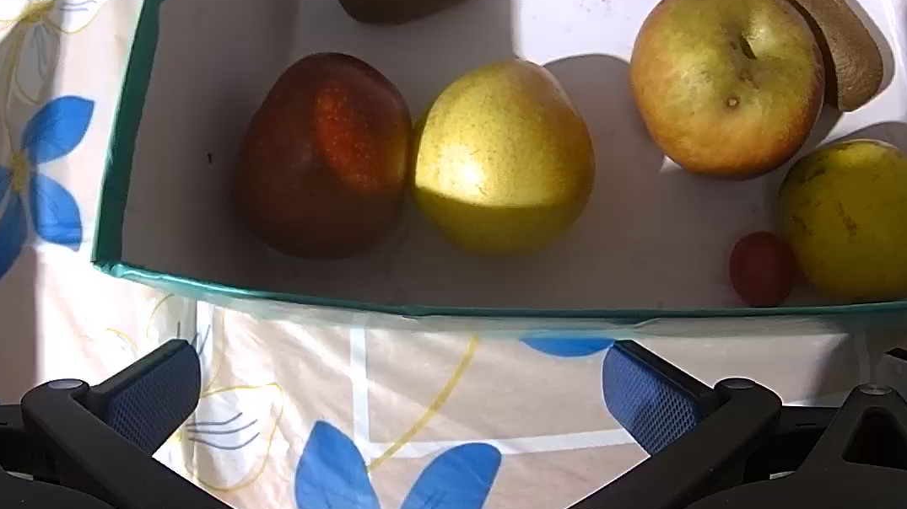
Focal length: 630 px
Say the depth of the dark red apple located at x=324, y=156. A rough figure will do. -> Approx. 7 in.
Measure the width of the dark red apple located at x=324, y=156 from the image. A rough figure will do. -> Approx. 2 in.
